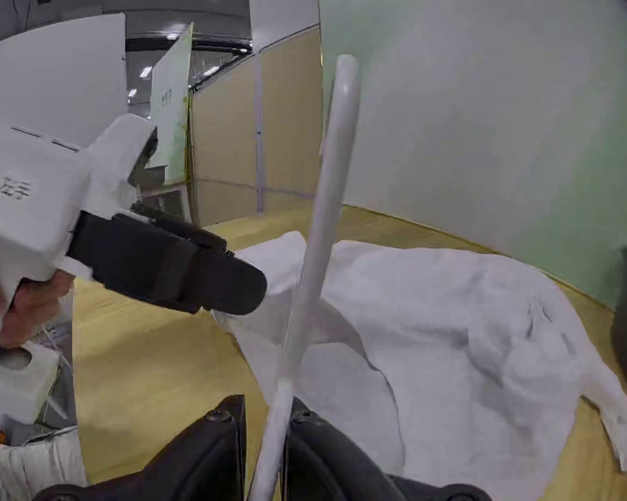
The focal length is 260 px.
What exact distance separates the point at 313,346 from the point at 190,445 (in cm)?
20.1

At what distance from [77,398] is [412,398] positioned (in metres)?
0.31

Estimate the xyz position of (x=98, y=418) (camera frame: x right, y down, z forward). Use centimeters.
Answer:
(-17.6, 13.8, 13.5)

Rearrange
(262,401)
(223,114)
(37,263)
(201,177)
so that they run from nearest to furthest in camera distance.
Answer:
1. (37,263)
2. (262,401)
3. (223,114)
4. (201,177)

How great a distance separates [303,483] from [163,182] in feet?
7.17

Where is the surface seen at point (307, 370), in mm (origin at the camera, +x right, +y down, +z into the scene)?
(-3, 107, 220)

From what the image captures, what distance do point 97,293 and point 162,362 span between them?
0.23 meters

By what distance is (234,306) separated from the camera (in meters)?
0.15

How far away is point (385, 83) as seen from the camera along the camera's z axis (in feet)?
2.13

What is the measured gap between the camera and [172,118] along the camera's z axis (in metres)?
1.80

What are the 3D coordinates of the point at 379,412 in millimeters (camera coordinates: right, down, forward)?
(58, 125, 180)

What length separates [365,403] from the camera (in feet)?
0.62

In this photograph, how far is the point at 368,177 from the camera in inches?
30.72

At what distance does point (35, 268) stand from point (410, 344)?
308mm

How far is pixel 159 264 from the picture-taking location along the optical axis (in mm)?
108

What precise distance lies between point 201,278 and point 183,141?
2116mm

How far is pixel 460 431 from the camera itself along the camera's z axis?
0.518 feet

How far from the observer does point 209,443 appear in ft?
0.19

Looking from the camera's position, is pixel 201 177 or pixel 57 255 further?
pixel 201 177

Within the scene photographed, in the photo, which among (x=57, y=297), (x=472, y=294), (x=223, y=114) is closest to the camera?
(x=57, y=297)

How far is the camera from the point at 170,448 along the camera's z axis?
5.4 centimetres

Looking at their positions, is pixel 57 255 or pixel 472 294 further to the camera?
pixel 472 294

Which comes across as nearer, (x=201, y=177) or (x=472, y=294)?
(x=472, y=294)
